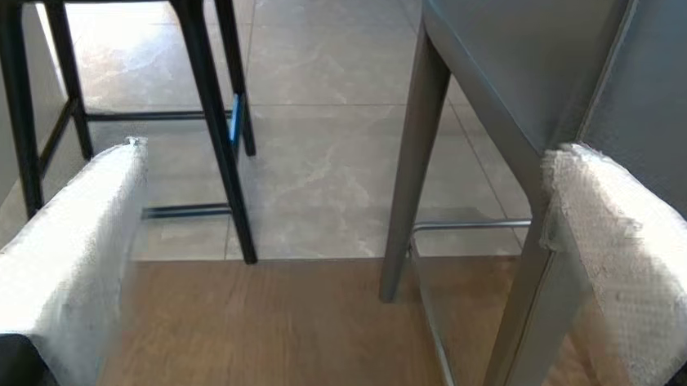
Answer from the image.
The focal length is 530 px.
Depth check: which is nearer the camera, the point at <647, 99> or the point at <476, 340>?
The point at <647, 99>.

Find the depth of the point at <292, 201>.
117.5 centimetres.

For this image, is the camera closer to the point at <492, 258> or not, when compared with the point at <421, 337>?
Nope.

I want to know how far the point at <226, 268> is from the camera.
101.6 centimetres.

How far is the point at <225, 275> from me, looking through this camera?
100.1 centimetres.

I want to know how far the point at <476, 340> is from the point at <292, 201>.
48.2 centimetres.

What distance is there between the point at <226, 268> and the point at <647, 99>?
84.7 centimetres.

